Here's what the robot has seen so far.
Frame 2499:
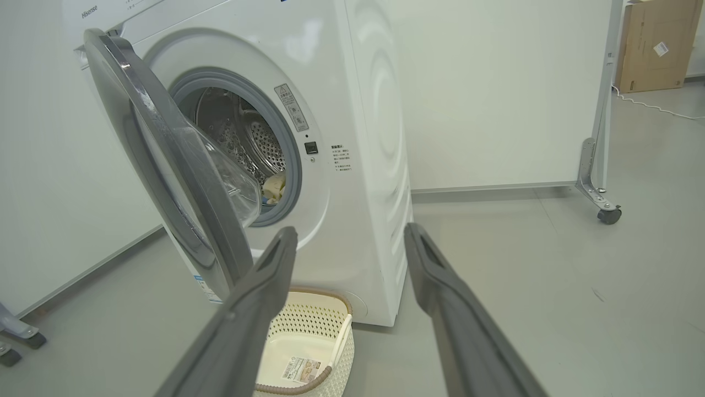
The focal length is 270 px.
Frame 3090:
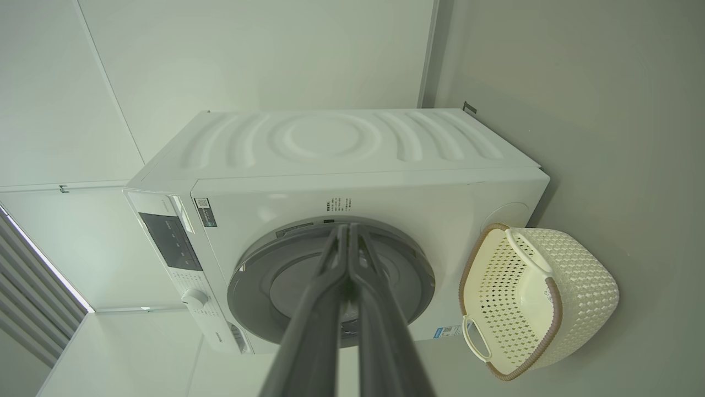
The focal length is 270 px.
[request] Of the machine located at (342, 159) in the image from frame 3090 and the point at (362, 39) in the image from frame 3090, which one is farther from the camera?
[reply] the point at (362, 39) in the image from frame 3090
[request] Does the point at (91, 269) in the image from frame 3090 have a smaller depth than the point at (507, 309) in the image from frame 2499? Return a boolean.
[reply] false
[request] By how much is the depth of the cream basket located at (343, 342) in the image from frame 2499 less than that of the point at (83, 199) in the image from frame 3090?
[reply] 617 mm
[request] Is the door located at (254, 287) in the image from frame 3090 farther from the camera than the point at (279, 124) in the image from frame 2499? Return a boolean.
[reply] true
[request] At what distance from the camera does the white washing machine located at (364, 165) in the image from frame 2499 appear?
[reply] 444 mm
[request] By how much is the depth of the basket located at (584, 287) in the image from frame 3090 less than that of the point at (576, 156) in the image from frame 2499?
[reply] 527 mm
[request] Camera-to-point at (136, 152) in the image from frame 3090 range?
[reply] 1024 mm
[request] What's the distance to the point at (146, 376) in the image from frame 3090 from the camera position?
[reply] 1215 mm
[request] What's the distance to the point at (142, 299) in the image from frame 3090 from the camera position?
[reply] 1437 mm
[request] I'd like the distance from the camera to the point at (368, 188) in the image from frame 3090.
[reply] 474 mm
